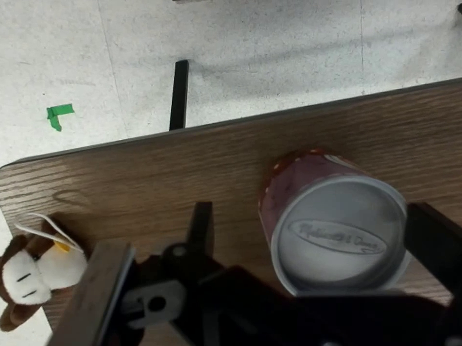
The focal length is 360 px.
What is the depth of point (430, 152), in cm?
21.0
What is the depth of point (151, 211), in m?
0.23
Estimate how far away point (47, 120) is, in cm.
102.9
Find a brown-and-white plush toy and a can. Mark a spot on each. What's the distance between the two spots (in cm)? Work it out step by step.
Brown-and-white plush toy: pixel (40, 266), depth ≈ 21.4 cm
Can: pixel (331, 210), depth ≈ 16.4 cm
Difference in the image plane ≈ 16.8 cm
Depth difference = 21.4 - 16.4 = 5.0 cm
Distance = √(difference in the image plane² + depth difference²) = √(16.8² + 5.0²) = 17.5 cm
